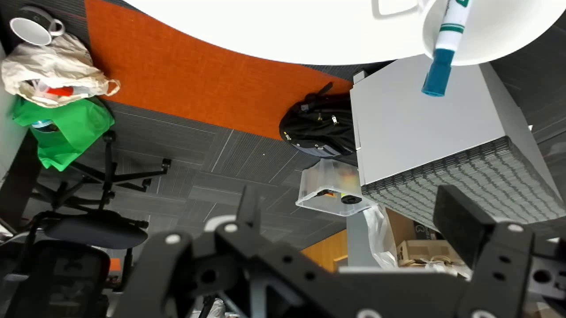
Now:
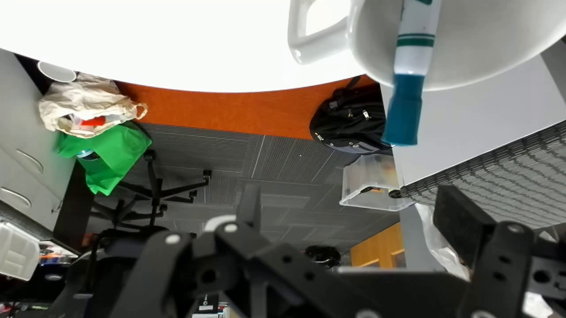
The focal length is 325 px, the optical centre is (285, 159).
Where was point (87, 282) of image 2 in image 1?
[22, 263]
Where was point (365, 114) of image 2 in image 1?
[333, 119]
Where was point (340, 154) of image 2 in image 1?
[302, 156]
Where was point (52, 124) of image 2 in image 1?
[14, 87]
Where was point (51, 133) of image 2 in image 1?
[8, 97]
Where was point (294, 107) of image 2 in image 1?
[266, 106]
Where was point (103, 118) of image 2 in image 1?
[71, 89]
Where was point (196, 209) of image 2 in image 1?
[146, 199]
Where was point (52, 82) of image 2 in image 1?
[20, 43]
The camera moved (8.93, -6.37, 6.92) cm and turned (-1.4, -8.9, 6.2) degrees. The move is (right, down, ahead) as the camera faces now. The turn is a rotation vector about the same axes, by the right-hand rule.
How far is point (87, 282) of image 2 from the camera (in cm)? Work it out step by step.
Match in image 1: (22, 263)
Lens distortion: small
Corrected for the turn = (22, 263) rotated by (1.4, 8.9, -6.2) degrees = (109, 267)
Parallax in x = 109 - 87 = 22 px
Pixels from centre = 109 - 285 = -176 px
Depth = (focal length × move right - pixels from centre × move ahead) / parallax = (325 × 8.93 - (-176) × 6.92) / 22 = (2902.25 - (-1217.92)) / 22 = 4120.17 / 22 = 187.3 cm
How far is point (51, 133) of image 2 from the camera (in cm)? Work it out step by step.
Match in image 1: (8, 97)
Lens distortion: small
Corrected for the turn = (8, 97) rotated by (1.4, 8.9, -6.2) degrees = (80, 121)
Parallax in x = 80 - 51 = 29 px
Pixels from centre = 80 - 285 = -205 px
Depth = (focal length × move right - pixels from centre × move ahead) / parallax = (325 × 8.93 - (-205) × 6.92) / 29 = (2902.25 - (-1418.6)) / 29 = 4320.85 / 29 = 149.0 cm
